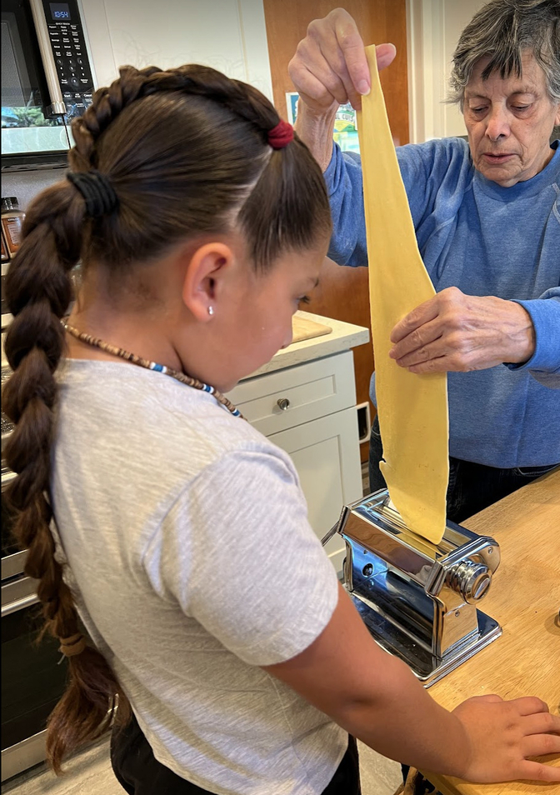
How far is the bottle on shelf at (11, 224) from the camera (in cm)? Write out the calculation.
Edge pixels: (13, 196), (12, 257)
Real size ≈ 15.4 cm
Apparent size = √((13 − 12)² + (257 − 196)²) = 61 px
Focal length ≈ 560 px
Depth = focal length × real size ÷ apparent size = 560 × 15.4 ÷ 61 = 141.4 cm
